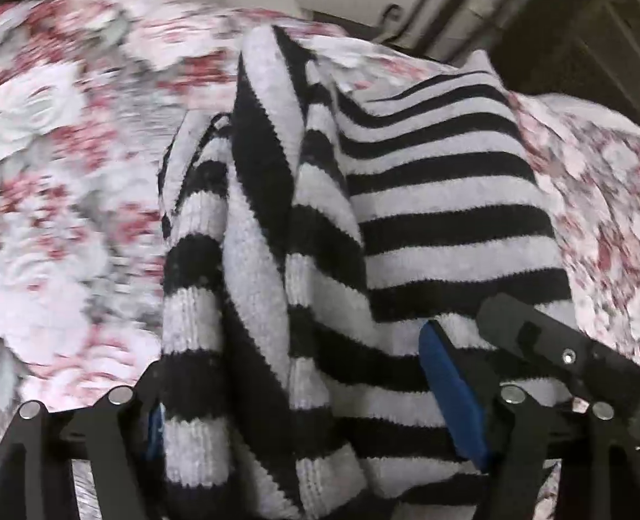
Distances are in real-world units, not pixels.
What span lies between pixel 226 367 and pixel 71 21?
34.3cm

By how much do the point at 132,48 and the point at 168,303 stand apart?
28.1 centimetres

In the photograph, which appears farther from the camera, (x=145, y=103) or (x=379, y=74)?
(x=379, y=74)

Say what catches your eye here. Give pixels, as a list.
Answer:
- black-and-white striped knit sweater (395, 221)
- floral bedspread (19, 187)

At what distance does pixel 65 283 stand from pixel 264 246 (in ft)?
0.577

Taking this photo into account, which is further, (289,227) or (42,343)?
(42,343)

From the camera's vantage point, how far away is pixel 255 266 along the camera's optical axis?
0.258 ft

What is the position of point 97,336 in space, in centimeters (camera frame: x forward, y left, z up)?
(17.0, 13.4, -4.8)

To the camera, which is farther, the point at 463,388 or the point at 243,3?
the point at 243,3

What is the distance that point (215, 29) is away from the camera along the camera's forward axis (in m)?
0.271

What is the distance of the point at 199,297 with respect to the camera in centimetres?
7.3

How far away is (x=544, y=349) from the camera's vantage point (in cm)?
9.5

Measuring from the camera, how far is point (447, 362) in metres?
0.090

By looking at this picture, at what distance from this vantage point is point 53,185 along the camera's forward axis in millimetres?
178

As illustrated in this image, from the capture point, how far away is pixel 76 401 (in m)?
0.152

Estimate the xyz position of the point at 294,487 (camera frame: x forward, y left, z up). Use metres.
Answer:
(0.068, 0.006, -0.054)

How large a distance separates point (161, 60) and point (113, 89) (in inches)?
2.00

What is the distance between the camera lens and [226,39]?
269mm
